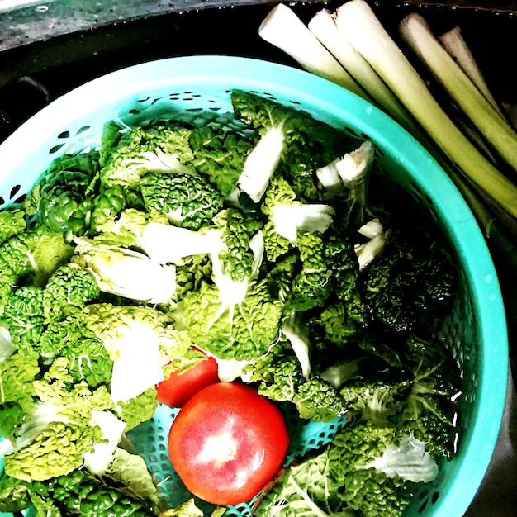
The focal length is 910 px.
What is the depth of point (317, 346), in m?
0.580
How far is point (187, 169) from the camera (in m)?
0.576
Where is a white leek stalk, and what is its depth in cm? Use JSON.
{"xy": [358, 67], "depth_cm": 59.4}
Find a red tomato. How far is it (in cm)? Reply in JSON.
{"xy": [228, 443], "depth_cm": 58.1}
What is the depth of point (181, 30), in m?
0.643
